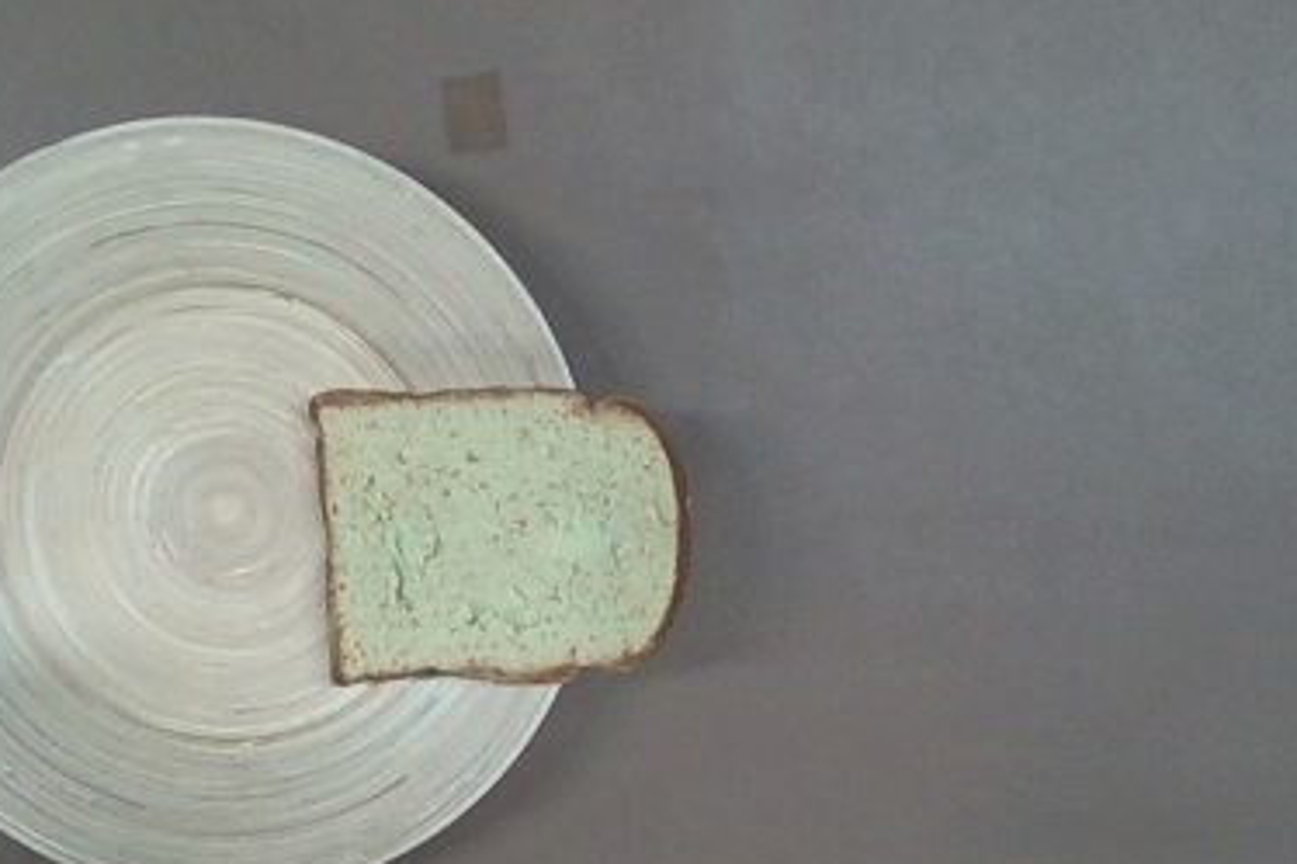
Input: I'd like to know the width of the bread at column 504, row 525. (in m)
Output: Approximately 0.138 meters.
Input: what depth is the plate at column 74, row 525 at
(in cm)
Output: 55.6 centimeters.
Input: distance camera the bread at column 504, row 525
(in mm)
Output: 504 millimeters or so.
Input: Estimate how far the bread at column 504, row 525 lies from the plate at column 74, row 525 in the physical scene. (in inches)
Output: That's roughly 7.3 inches.
